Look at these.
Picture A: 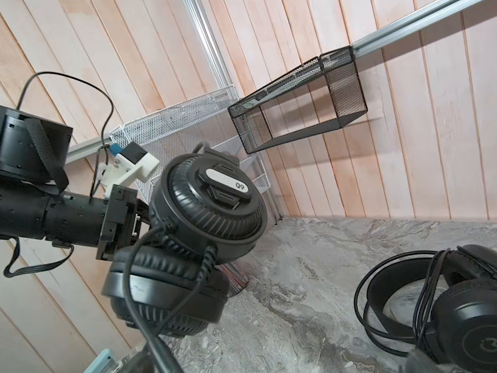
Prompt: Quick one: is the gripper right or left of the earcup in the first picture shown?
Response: left

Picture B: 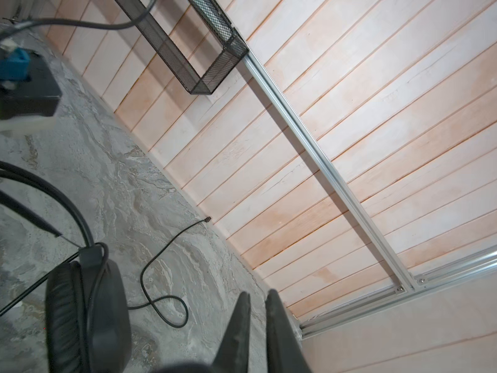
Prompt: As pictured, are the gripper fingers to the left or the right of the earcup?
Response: right

